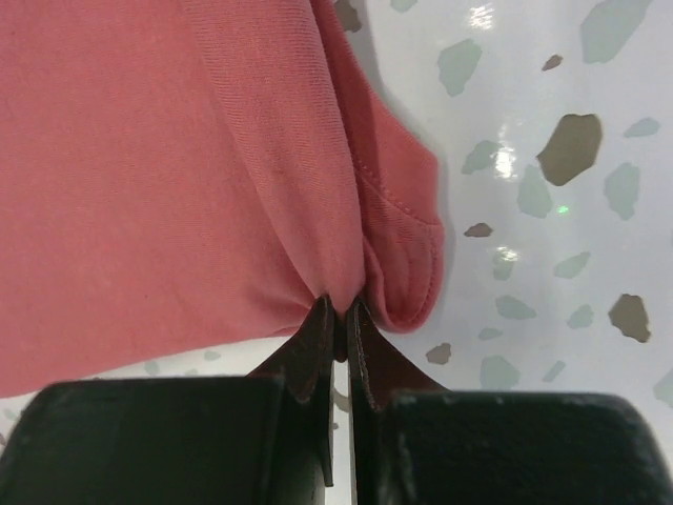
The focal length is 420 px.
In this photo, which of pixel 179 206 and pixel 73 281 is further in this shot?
pixel 73 281

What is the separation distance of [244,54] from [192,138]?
0.125ft

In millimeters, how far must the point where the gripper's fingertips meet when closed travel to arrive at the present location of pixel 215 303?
51

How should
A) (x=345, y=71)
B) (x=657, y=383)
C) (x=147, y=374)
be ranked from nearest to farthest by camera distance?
(x=345, y=71), (x=657, y=383), (x=147, y=374)

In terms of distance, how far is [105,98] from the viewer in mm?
142

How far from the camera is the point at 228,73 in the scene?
0.120 meters

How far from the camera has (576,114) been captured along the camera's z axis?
0.385 feet

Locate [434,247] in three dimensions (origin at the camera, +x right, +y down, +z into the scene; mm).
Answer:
(30, -4, 138)

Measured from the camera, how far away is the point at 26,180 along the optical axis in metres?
0.160

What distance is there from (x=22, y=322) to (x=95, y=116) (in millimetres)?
107

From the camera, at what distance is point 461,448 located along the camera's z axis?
0.031 metres

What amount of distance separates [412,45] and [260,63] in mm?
44

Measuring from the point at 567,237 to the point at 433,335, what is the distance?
57 mm

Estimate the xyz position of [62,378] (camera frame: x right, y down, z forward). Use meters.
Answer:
(-0.135, 0.057, 0.196)

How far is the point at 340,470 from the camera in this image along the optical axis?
19.4 cm

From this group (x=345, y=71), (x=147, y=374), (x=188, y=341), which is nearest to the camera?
(x=345, y=71)

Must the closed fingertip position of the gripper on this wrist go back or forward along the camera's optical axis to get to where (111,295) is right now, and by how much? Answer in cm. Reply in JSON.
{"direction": "forward", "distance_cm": 2.4}

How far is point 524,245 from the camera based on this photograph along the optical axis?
5.34 inches

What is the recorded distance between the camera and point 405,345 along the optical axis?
0.527 ft

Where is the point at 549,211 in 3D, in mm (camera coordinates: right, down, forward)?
(64, -15, 130)

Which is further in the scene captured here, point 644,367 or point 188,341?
point 188,341

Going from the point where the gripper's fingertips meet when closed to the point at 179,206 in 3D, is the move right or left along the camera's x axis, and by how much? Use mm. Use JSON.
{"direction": "left", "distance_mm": 60}

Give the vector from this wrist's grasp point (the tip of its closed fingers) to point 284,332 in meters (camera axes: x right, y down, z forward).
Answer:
(-0.023, 0.011, 0.015)

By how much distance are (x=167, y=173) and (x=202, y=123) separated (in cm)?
2.3

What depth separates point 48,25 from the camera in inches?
5.32

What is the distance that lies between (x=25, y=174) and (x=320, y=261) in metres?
0.123

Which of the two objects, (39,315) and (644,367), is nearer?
(644,367)
